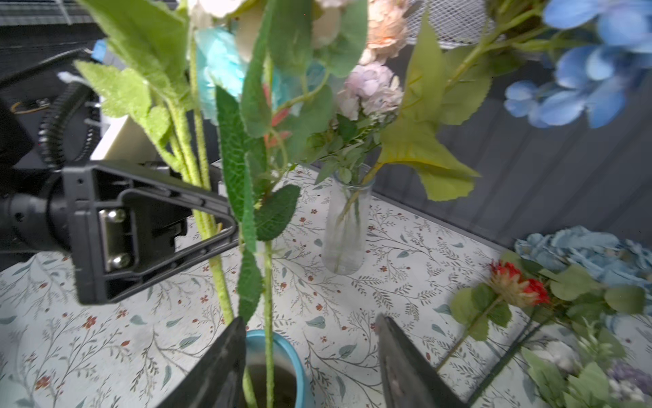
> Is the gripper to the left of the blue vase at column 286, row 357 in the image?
No
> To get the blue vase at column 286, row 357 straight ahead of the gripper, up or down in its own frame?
Go down.
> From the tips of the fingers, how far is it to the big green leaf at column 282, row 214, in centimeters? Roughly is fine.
6 cm, roughly.
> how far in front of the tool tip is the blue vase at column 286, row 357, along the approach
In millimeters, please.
About 37 mm along the axis.
